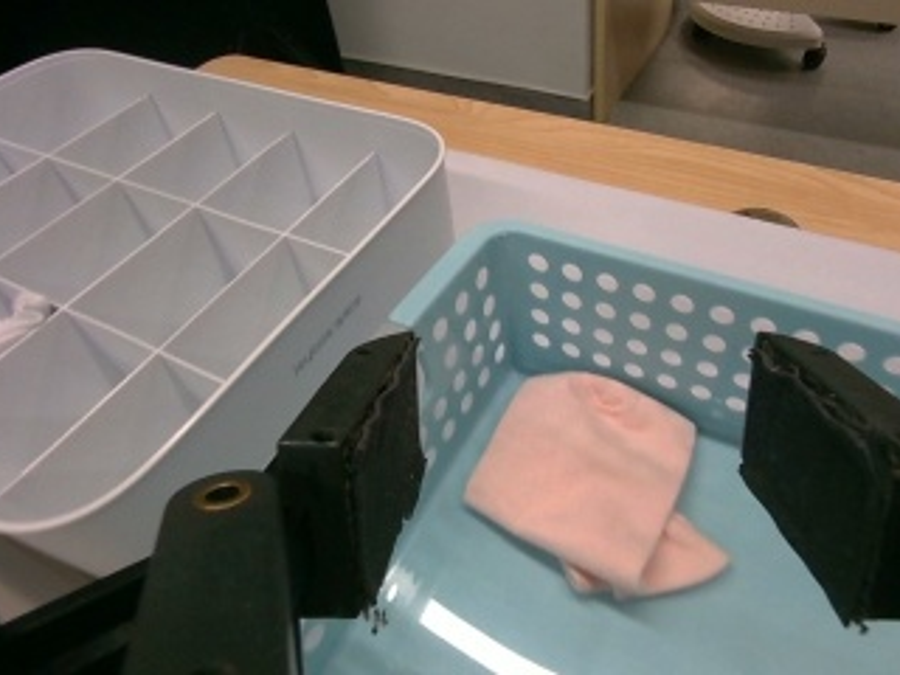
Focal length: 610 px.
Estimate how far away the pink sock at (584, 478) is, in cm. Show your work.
Real span ≈ 10.1 cm
Endpoints: (497, 431), (726, 556)
Span in pixels = √((726 - 497)² + (556 - 431)²) = 261 px
Depth = focal length × real span / span in pixels = 610 × 10.1 / 261 = 23.6 cm
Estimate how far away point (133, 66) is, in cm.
38.4
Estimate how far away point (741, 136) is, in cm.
145.9
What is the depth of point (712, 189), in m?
0.415
